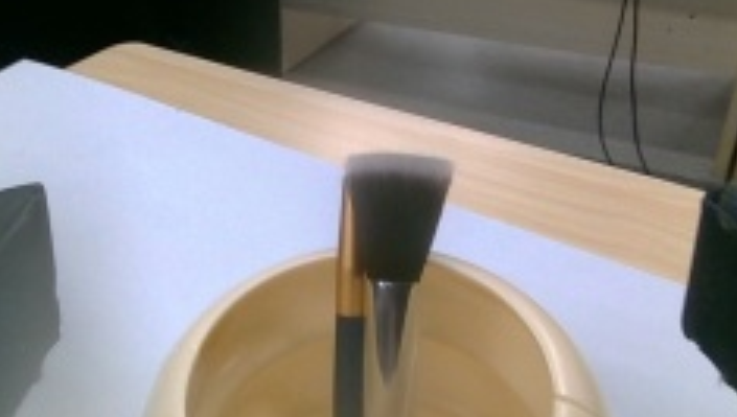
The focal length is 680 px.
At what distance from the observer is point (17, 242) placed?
0.248 ft

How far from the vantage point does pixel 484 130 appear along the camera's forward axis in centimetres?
167.3

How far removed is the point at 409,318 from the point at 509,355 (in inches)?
1.01

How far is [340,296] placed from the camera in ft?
0.566

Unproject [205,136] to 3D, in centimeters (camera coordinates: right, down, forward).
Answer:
(-10.4, -4.6, 42.5)

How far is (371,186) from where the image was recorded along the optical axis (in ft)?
0.527

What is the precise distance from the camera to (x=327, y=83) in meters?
1.917

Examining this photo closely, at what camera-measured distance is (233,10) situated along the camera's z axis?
1344 mm

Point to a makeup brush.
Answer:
[384,261]

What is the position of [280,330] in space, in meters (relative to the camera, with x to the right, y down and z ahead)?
(-0.023, 0.032, 0.179)

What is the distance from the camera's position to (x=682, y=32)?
4.396 feet

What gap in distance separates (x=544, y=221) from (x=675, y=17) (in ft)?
3.744

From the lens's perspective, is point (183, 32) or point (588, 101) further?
point (588, 101)

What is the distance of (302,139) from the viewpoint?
0.452 metres

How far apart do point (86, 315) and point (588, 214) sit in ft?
0.850

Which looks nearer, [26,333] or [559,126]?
[26,333]

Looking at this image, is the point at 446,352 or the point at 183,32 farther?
the point at 183,32

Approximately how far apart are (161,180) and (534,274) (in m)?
0.213
